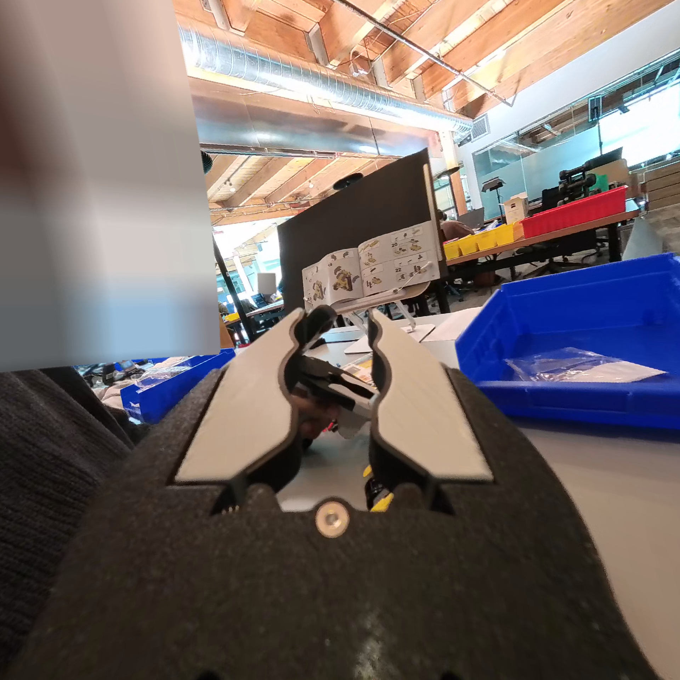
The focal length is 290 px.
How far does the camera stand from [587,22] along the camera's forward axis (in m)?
4.243

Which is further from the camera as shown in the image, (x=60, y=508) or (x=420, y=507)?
(x=60, y=508)

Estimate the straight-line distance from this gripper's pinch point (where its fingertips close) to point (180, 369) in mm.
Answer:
800

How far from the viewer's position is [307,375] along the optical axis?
360 millimetres

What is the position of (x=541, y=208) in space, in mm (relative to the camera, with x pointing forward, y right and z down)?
(2902, 2048, -1342)

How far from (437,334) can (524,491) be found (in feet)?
2.202

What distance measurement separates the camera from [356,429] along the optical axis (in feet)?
1.195

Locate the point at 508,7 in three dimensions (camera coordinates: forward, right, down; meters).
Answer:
(3.822, 2.261, -4.452)

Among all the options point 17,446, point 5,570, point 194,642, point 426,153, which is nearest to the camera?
point 194,642

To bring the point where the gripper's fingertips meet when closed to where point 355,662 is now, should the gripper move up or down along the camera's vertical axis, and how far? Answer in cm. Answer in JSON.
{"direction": "down", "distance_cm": 5.7}

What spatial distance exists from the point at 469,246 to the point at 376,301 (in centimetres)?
143.4

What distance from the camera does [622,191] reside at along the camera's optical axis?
1281 mm

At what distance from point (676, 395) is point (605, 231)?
2055mm

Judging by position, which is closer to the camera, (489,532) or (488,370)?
(489,532)

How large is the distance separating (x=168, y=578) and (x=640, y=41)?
25.337 feet

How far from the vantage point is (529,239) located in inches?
59.93

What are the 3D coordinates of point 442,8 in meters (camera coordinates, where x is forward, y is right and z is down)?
(3.327, 1.191, -3.868)

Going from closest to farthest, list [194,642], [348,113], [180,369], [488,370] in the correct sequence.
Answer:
[194,642]
[488,370]
[180,369]
[348,113]

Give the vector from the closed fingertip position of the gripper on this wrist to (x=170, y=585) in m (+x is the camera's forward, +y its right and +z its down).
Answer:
(-0.109, -0.026, 0.052)

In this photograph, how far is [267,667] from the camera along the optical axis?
37mm

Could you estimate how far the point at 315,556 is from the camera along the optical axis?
0.047 metres

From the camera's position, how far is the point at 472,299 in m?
3.716

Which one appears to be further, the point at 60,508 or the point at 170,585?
the point at 60,508

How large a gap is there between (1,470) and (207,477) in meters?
0.236

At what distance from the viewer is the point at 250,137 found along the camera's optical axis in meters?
3.088

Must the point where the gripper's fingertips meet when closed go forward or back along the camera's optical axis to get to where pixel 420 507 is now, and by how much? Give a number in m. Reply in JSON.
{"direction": "back", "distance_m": 0.094}

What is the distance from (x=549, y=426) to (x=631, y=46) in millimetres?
7469
